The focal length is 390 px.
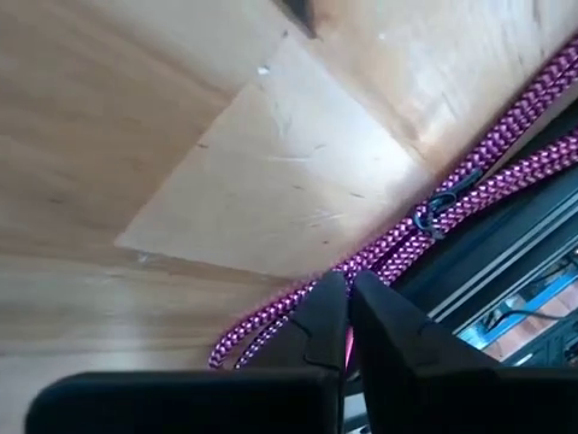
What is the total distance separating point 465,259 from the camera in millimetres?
119

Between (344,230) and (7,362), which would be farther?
(344,230)

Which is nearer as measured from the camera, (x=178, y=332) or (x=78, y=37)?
(x=78, y=37)

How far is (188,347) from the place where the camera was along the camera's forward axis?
106mm

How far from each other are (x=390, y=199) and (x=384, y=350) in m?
0.042

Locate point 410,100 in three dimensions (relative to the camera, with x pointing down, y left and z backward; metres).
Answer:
(-0.023, -0.024, -0.077)

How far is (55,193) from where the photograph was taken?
0.057 meters

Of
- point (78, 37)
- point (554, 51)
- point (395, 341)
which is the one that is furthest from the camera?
point (554, 51)

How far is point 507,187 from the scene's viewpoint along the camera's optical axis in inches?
4.16

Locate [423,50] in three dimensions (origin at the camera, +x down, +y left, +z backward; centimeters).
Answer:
(-3.0, -2.4, -6.9)

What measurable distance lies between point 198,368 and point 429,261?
0.077m

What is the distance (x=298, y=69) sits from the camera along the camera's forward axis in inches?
2.38

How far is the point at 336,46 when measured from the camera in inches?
2.39

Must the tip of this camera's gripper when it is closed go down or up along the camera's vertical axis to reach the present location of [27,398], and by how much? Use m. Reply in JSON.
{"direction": "down", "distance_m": 0.021}

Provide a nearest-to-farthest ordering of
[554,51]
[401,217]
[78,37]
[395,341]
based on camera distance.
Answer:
[78,37]
[395,341]
[554,51]
[401,217]

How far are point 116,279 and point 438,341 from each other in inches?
2.34

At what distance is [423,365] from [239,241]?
44 mm

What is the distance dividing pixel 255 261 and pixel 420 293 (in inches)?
2.37

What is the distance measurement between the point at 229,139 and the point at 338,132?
2.2cm

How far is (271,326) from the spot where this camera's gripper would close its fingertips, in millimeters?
26

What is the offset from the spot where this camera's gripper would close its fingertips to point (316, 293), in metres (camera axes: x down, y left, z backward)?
(-0.001, 0.012, 0.020)

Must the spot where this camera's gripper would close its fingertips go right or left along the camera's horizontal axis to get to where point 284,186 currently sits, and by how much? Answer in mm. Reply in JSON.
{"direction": "left", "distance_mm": 18}

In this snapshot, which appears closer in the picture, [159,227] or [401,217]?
[159,227]

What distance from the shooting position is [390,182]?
0.309 ft

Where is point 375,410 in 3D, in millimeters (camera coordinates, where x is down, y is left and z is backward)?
(39, -18, -79)

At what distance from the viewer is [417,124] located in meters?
0.083

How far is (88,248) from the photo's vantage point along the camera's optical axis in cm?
6.7
